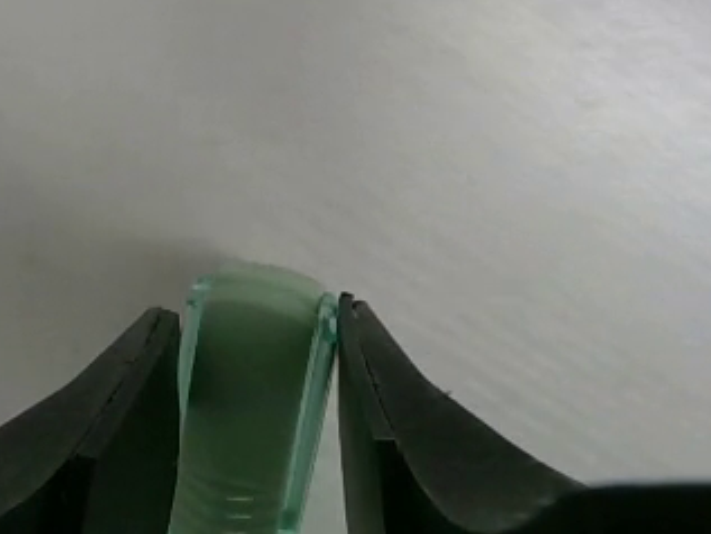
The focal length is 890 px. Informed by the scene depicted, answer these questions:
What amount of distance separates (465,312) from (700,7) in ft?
0.249

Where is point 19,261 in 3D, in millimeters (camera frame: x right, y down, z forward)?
(-68, -1, 174)

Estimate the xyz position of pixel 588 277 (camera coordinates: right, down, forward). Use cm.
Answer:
(4.7, 0.2, 18.3)

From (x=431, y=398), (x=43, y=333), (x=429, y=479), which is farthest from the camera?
(x=43, y=333)

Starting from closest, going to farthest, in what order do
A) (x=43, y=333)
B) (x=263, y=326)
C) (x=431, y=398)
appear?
(x=431, y=398) < (x=263, y=326) < (x=43, y=333)

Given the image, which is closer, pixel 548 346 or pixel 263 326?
pixel 263 326

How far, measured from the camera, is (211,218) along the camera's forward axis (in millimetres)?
176

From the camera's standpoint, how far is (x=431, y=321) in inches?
7.18

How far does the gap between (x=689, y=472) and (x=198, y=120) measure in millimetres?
125

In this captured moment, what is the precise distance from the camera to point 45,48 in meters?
0.167

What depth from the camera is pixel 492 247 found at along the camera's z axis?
0.181 meters

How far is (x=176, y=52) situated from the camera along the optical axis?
6.67 inches

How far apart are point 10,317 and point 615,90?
0.425 feet

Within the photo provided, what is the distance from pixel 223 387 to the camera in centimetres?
15.1

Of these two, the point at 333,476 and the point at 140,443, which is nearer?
the point at 140,443

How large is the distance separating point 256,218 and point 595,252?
0.224 feet

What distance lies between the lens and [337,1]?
0.558 feet

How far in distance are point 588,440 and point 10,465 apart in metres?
0.135

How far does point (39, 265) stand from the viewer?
175mm

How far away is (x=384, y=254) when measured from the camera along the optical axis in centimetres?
17.9

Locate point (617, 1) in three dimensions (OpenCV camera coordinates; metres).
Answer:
(0.051, -0.052, 0.174)

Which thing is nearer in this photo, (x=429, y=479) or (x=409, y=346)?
(x=429, y=479)

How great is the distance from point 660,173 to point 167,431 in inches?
4.49
